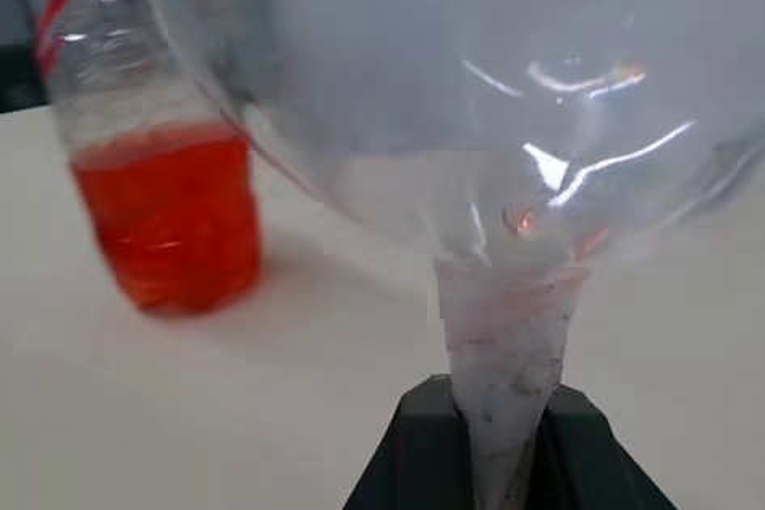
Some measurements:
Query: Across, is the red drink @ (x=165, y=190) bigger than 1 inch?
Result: yes
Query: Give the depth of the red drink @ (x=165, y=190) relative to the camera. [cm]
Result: I'd estimate 24.5 centimeters.
